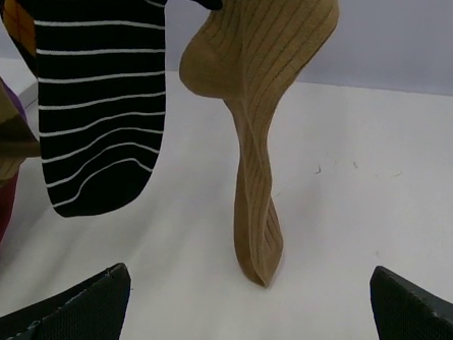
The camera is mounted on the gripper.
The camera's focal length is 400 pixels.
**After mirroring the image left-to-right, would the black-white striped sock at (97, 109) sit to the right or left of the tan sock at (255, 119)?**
right

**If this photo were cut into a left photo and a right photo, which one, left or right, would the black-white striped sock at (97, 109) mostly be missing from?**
right

